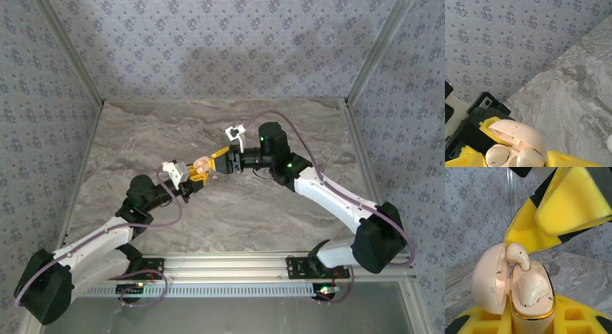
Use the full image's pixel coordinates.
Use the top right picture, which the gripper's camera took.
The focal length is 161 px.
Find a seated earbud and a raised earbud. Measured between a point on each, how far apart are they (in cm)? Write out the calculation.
Seated earbud: at (497, 156), depth: about 11.3 cm
Raised earbud: at (530, 160), depth: about 9.5 cm
Difference in the image plane: about 2.2 cm
Depth difference = 11.3 - 9.5 = 1.8 cm
Straight-line distance = sqrt(difference in the image plane^2 + depth difference^2) = sqrt(2.2^2 + 1.8^2) = 2.8 cm
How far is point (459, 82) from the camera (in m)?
0.663
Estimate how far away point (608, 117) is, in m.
0.367
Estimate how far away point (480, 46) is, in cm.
60.9
